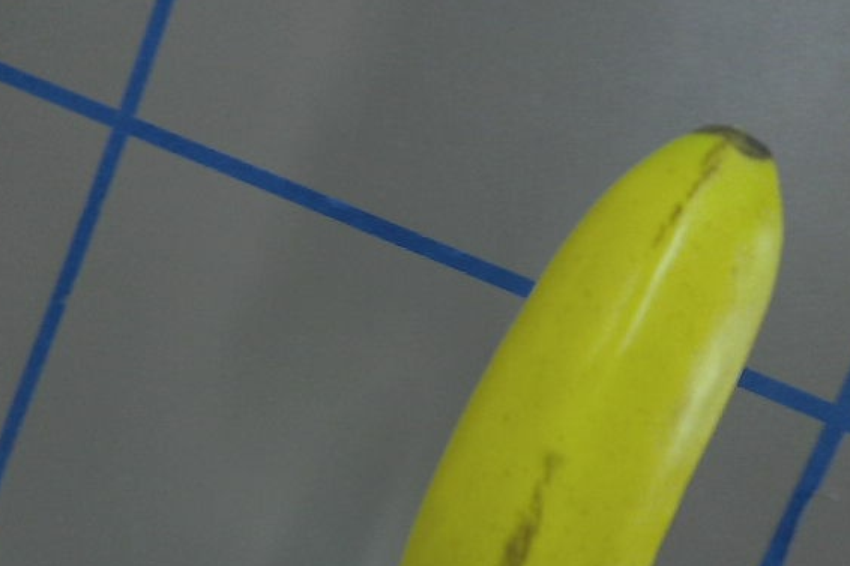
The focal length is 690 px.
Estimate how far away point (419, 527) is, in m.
0.14
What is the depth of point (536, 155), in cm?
35.1
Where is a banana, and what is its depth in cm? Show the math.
Pixel: (587, 424)
Endpoints: (477, 389), (689, 478)
Apparent size = √((689 − 477)² + (478 − 389)²) = 230 px
Physical size ≈ 4.2 cm
Depth = focal length × physical size ÷ apparent size = 690 × 4.2 ÷ 230 = 12.6 cm
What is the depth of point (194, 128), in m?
0.37
